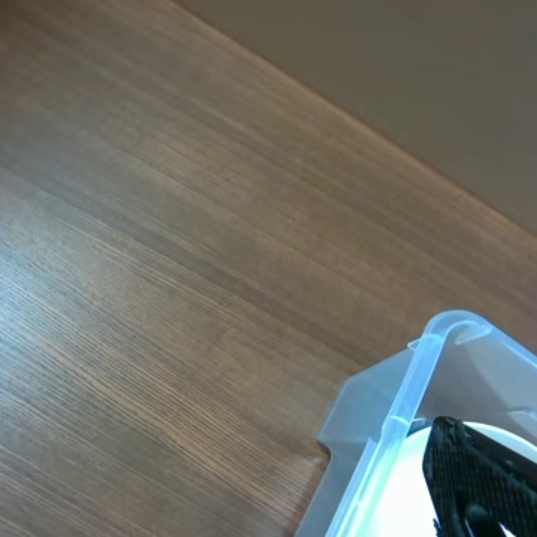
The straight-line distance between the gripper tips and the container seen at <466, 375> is 0.30 m.
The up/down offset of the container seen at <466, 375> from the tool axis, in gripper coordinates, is 0.14 m down.
